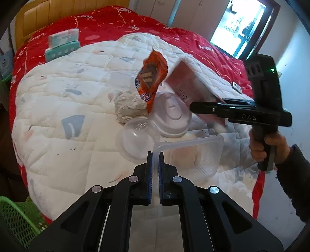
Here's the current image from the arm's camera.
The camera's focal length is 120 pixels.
Is the breadth of the crumpled paper ball at (129, 108) smaller than 10 centimeters? (yes/no) Yes.
Estimate the distance from the camera to the white domed lid at (170, 118). Use centimetres. 20.4
From the camera, how far is the white quilt at (58, 96), in centimetres? 17.5
